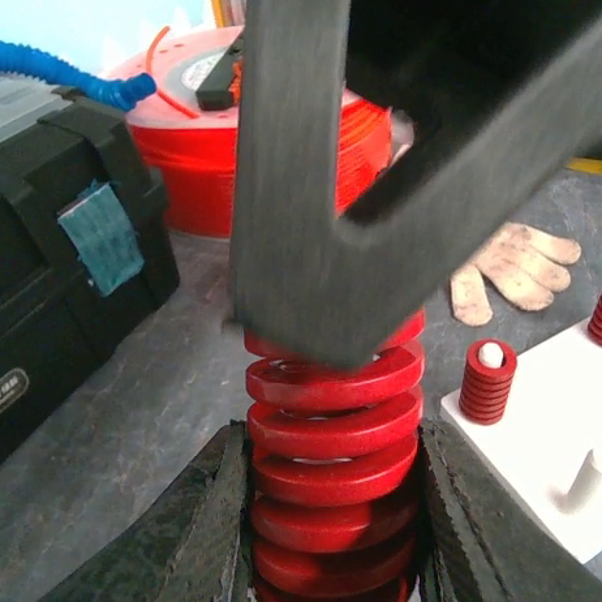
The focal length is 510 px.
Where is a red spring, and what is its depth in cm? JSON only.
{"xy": [331, 433], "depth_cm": 7.8}
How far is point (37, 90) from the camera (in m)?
0.372
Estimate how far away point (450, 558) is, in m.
0.064
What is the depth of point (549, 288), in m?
0.437
